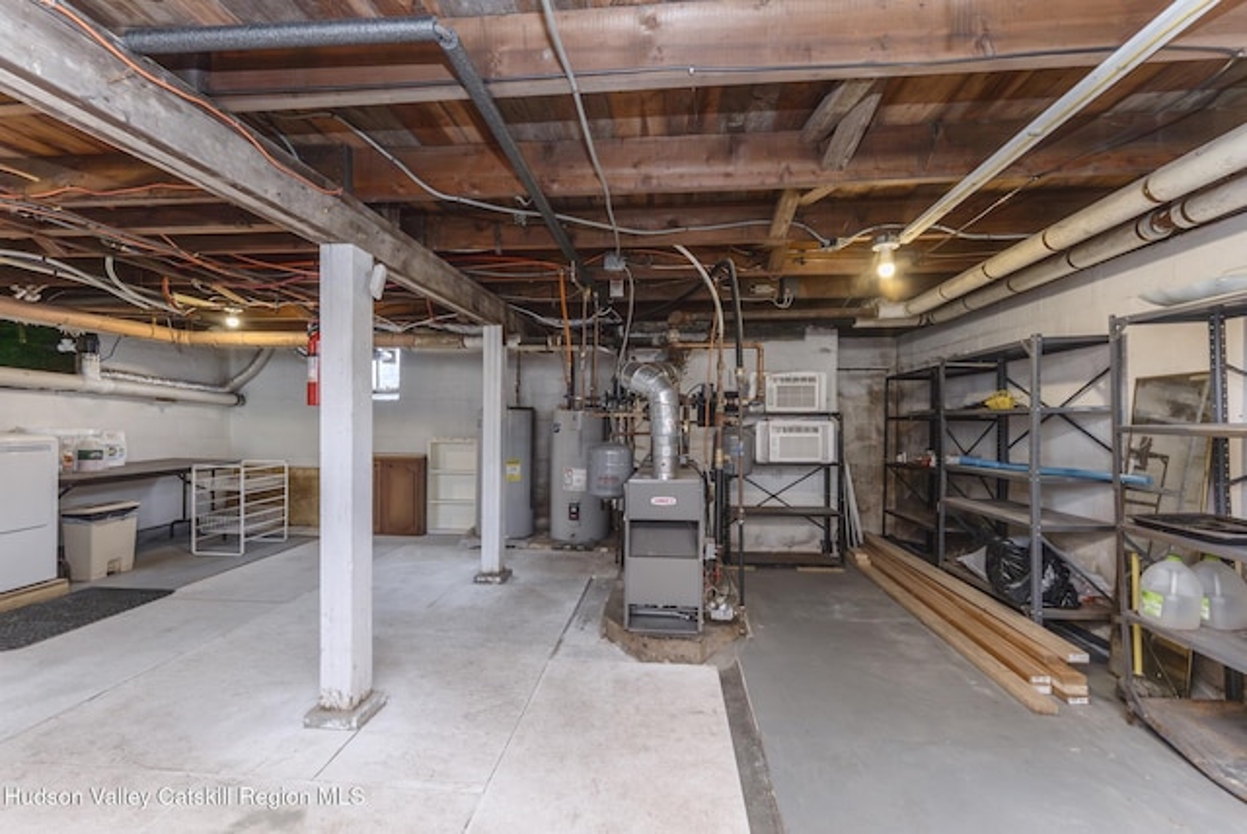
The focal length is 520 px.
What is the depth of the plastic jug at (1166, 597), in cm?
219.5
